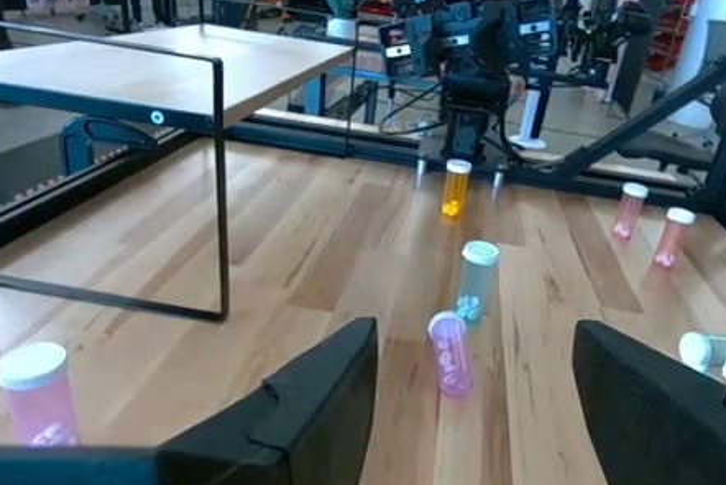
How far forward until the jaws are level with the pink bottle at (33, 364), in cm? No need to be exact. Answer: 11 cm
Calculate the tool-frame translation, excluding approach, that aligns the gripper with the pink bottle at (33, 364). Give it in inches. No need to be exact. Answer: Left: 7 in; down: 3 in
